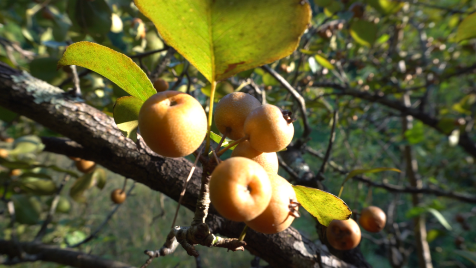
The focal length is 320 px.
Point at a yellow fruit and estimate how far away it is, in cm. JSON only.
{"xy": [173, 124], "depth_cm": 9.6}
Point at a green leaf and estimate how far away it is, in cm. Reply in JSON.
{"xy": [109, 67], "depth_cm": 11.5}
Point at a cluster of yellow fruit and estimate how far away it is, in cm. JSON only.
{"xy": [247, 162], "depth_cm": 9.5}
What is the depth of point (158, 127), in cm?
9.7
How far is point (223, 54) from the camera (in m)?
0.104
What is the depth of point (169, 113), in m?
0.096
